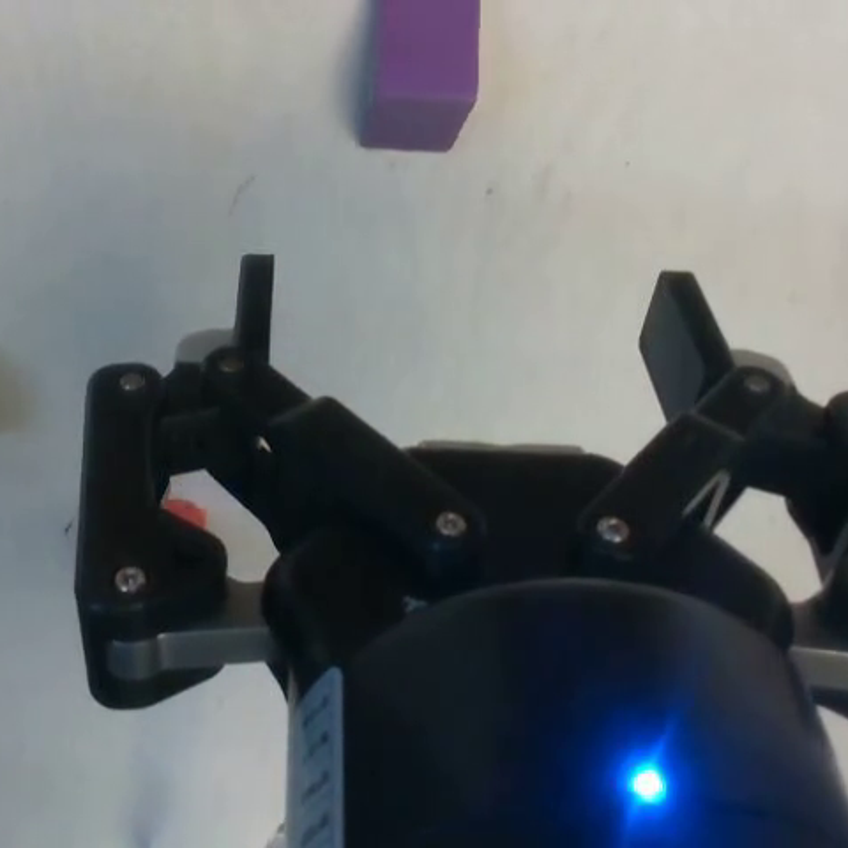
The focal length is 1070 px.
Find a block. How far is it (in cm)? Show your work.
Pixel: (426, 39)
Edges: (371, 71), (477, 77)
Size in the image = sqrt((477 - 371)**2 + (77 - 71)**2) = 106 px
Actual size ~ 2.9 cm
Depth = focal length * actual size / size in the image = 1070 * 2.9 / 106 = 29.3 cm
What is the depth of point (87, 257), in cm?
36.8
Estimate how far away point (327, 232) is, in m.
0.362
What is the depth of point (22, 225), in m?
0.361
